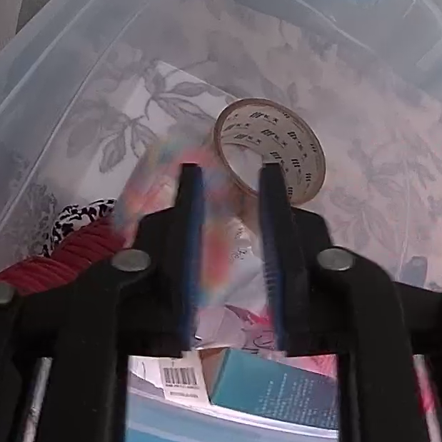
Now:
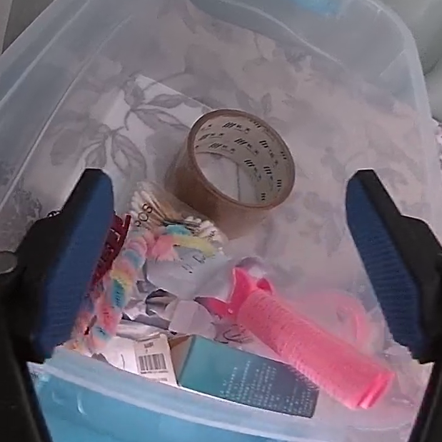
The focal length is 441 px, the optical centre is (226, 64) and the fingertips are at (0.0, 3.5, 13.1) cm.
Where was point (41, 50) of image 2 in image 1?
[55, 35]
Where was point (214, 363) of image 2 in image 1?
[249, 377]
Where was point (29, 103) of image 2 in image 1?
[43, 92]
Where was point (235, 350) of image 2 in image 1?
[271, 363]
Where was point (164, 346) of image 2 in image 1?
[195, 359]
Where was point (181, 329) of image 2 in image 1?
[209, 337]
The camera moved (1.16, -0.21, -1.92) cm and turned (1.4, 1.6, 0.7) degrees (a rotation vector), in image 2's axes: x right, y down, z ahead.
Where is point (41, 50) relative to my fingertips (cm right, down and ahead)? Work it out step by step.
Match in image 1: (55, 35)
Lens distortion: too large to triangulate
Depth: about 16.5 cm
Right of the camera: about -7.4 cm
Down from the camera: about -0.6 cm
From the fingertips = (right, down, depth) - fingertips = (-7.4, -0.6, 16.5) - (0.0, 3.5, 13.1) = (-7.4, -4.1, 3.4) cm
Between the fingers? no
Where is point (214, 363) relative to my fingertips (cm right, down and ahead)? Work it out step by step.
Match in image 1: (249, 377)
Lens distortion: too large to triangulate
Depth: about 15.2 cm
Right of the camera: about -0.5 cm
Down from the camera: about 12.4 cm
From the fingertips = (right, down, depth) - fingertips = (-0.5, 12.4, 15.2) - (0.0, 3.5, 13.1) = (-0.5, 8.9, 2.1) cm
Between the fingers? no
